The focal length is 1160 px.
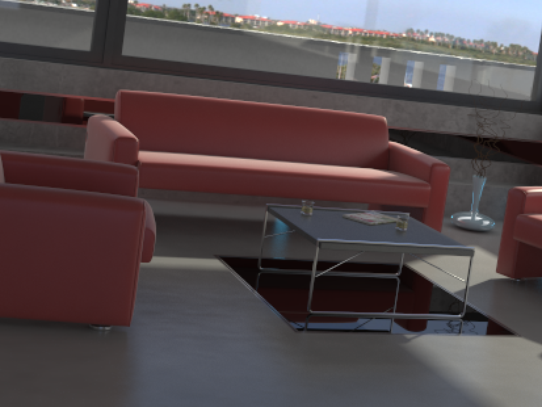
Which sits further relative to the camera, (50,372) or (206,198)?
(206,198)

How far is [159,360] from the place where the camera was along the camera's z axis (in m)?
5.59

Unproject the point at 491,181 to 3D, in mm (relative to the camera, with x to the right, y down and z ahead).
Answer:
(2065, -200, 10803)

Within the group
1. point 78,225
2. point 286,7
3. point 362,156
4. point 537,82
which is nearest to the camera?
point 78,225

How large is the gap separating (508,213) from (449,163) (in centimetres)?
260

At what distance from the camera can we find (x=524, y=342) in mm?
6676

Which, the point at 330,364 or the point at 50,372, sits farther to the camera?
the point at 330,364

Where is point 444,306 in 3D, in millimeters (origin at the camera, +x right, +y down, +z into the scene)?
(1079, 640, 7247)

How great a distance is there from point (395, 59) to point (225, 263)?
140 inches

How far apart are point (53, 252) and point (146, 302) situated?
893 millimetres

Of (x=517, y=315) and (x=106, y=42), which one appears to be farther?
(x=106, y=42)

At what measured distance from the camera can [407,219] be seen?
286 inches

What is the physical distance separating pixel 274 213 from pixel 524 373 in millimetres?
1993

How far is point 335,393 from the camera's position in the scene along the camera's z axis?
5.43 metres

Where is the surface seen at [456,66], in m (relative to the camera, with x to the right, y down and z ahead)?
(1.71, -1.26, 10.62)

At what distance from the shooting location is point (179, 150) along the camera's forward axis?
8862 mm

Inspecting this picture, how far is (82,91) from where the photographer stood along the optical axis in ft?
31.0

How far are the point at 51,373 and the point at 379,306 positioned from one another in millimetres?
2430

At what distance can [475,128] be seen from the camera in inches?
419

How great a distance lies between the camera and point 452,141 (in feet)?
34.8

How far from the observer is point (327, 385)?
18.1 feet

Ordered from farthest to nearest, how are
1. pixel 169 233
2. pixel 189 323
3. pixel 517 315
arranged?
pixel 169 233, pixel 517 315, pixel 189 323

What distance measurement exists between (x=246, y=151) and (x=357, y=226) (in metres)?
2.05
